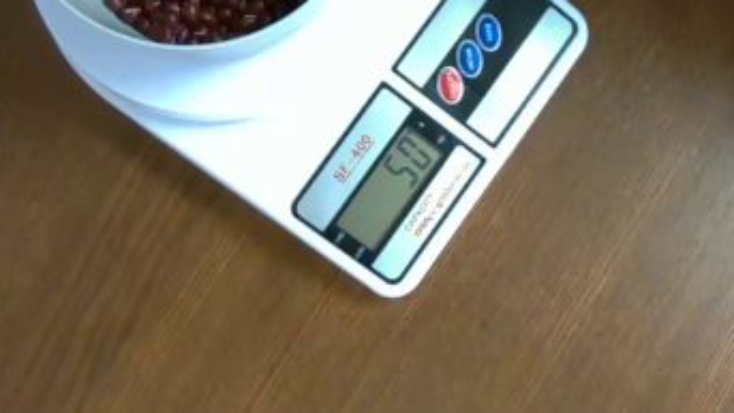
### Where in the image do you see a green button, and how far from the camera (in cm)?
Green button not visible.

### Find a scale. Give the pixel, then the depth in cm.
column 435, row 140, 30.0 centimetres

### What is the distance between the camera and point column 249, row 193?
Approx. 29.6 centimetres.

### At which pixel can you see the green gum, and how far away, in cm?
Not in frame.

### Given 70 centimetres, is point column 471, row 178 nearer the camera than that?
Yes.

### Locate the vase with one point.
No vase in this image.

